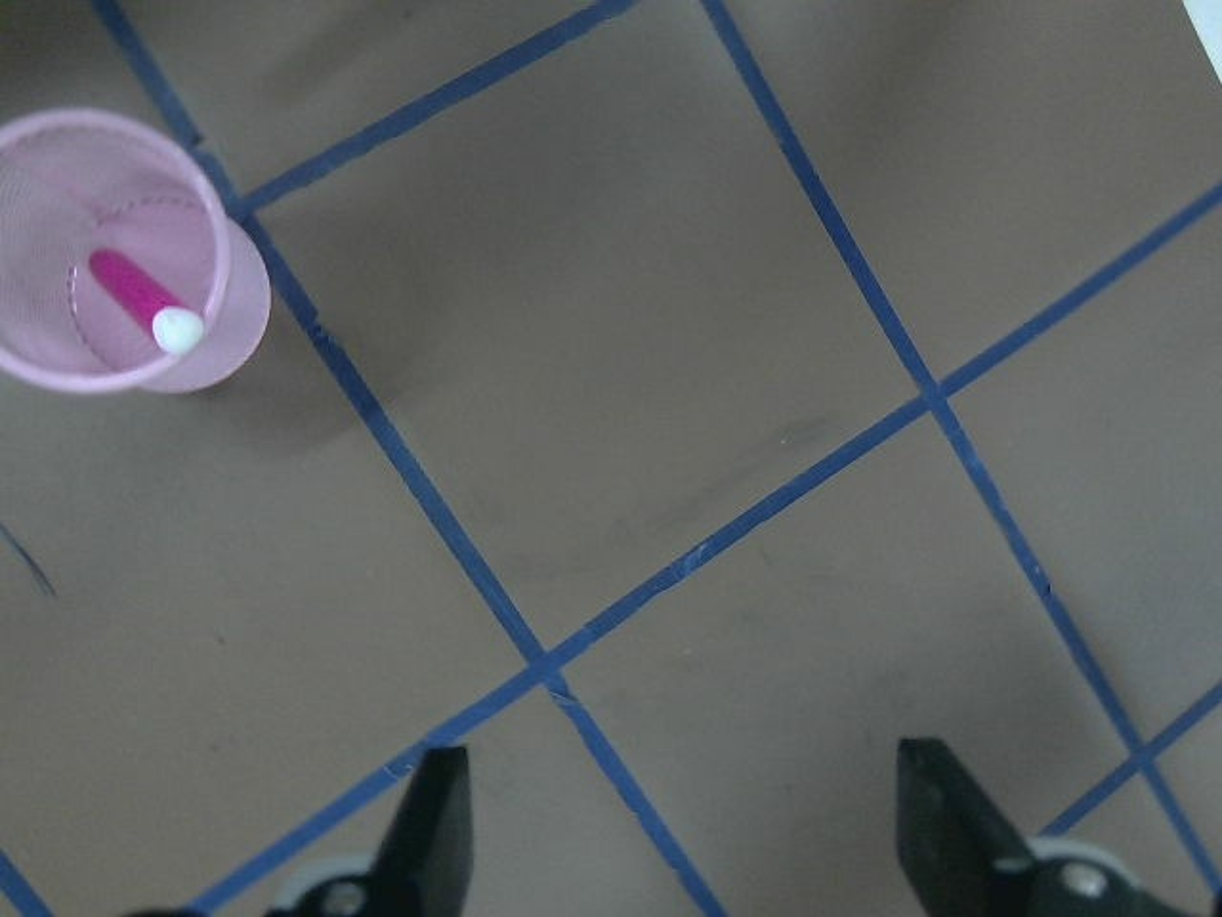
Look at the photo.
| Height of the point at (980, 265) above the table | 0.0 cm |
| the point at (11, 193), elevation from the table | 7.9 cm |
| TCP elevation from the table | 26.3 cm |
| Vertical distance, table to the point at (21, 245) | 5.7 cm |
